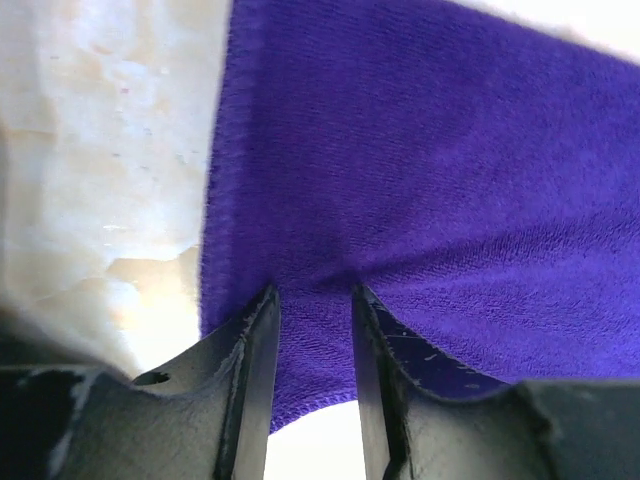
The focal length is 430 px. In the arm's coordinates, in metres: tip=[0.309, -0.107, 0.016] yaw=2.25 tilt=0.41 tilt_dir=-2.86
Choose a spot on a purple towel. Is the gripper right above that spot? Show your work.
Purple towel: pixel (460, 164)
Spot straight below the gripper: (309, 283)
Error right in the picture ~ 0.051 m
Error up in the picture ~ 0.042 m
Picture right, in the arm's axes = (cos(yaw), sin(yaw)) = (cos(2.25), sin(2.25)) = (-0.628, 0.778)
Picture up, in the arm's axes = (-sin(yaw), cos(yaw)) = (-0.778, -0.628)
Move = error right * picture right + error up * picture up = 0.051 * (-0.628, 0.778) + 0.042 * (-0.778, -0.628) = (-0.065, 0.013) m
Goal = tip + move = (0.309, -0.107) + (-0.065, 0.013) = (0.244, -0.094) m
Distance to move = sqrt((-0.065)**2 + 0.013**2) = 0.066 m
Lined up (within 0.02 m)? 0.066 >= 0.02, so no
